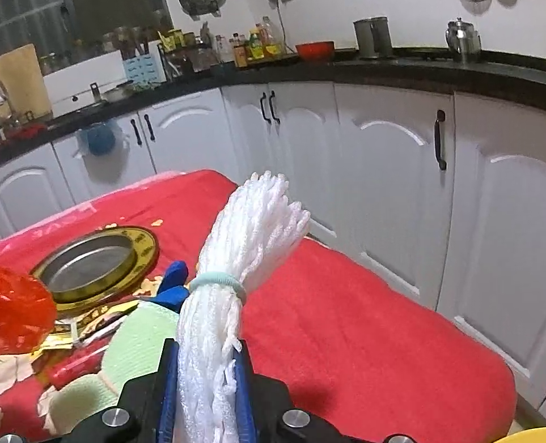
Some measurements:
* **camera-to-point at (32, 179) distance:** 127.7 cm
* **the point at (367, 285) camera distance:** 31.7 cm
* **the point at (79, 197) depth (from camera):** 141.1 cm
* **deeper object, the point at (410, 353) vs the point at (458, 395):** The point at (410, 353)
* **the point at (468, 137) camera distance:** 60.1 cm
* **depth of the point at (352, 352):** 25.0 cm
